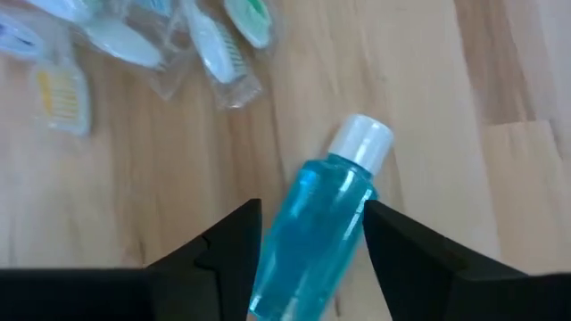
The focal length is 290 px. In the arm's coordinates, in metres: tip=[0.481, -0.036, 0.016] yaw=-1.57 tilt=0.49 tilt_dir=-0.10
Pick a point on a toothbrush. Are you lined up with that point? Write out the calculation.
Toothbrush: at (212, 40)
Where the gripper would land: (309, 209)
Error right in the image ≈ -0.042 m
Error up in the image ≈ 0.072 m
Image right, in the arm's axes = (cos(yaw), sin(yaw)) = (cos(-1.57), sin(-1.57)) = (0.001, -1.000)
Image up, in the arm's axes = (-sin(yaw), cos(yaw)) = (1.000, 0.001)
Move = error right · image right + error up · image up = -0.042 · (0.001, -1.000) + 0.072 · (1.000, 0.001) = (0.072, 0.042) m
Target = tip + move = (0.481, -0.036) + (0.072, 0.042) = (0.553, 0.006) m
Length of the move = √(0.072² + 0.042²) = 0.083 m
Lined up (within 0.02 m)? 0.083 ≥ 0.02, so no
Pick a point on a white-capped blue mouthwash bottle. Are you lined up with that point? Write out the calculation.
White-capped blue mouthwash bottle: at (312, 240)
Where the gripper would land: (309, 209)
Error right in the image ≈ 0.001 m
Error up in the image ≈ -0.012 m
Image right, in the arm's axes = (cos(yaw), sin(yaw)) = (cos(-1.57), sin(-1.57)) = (0.001, -1.000)
Image up, in the arm's axes = (-sin(yaw), cos(yaw)) = (1.000, 0.001)
Move = error right · image right + error up · image up = 0.001 · (0.001, -1.000) + (-0.012) · (1.000, 0.001) = (-0.012, -0.001) m
Target = tip + move = (0.481, -0.036) + (-0.012, -0.001) = (0.469, -0.037) m
Length of the move = √((-0.012)² + (-0.001)²) = 0.012 m
Lined up (within 0.02 m)? 0.012 < 0.02, so yes
